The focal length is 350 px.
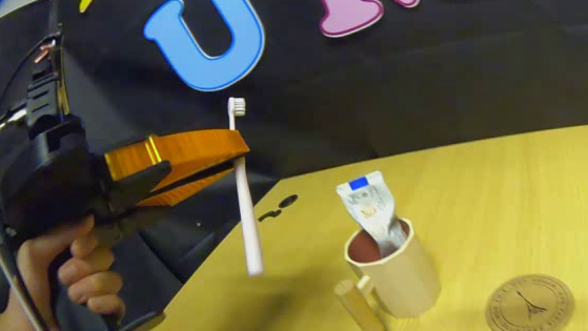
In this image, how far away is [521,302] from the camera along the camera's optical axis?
24.4cm

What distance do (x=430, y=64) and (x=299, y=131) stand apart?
0.349 metres

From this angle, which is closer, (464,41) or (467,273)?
(467,273)

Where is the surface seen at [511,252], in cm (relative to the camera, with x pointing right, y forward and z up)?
(24.2, 31.0, -11.0)

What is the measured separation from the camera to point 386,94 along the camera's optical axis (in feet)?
2.089

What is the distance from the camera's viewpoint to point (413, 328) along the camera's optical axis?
0.978 ft

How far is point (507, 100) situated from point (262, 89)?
1.671 ft

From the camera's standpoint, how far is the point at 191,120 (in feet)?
2.825

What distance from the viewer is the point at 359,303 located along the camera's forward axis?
0.299m

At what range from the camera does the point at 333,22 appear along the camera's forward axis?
580 mm

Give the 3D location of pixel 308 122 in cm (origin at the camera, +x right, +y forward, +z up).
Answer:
(2.9, 76.4, 11.0)

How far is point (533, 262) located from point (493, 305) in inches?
3.01

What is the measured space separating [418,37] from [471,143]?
27.2cm

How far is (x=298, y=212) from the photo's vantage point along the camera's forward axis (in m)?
0.710

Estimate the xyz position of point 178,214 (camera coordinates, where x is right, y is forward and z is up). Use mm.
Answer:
(-382, 1039, -158)

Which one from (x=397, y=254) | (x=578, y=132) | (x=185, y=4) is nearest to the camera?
(x=397, y=254)

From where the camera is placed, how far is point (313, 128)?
2.529 feet

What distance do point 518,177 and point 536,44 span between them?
0.267m

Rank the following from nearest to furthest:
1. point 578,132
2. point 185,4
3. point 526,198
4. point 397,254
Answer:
point 397,254 < point 526,198 < point 578,132 < point 185,4

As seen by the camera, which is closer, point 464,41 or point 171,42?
point 464,41

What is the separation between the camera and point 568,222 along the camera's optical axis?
296mm

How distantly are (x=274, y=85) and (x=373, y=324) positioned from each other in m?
0.585

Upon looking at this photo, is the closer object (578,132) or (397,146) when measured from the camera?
(578,132)
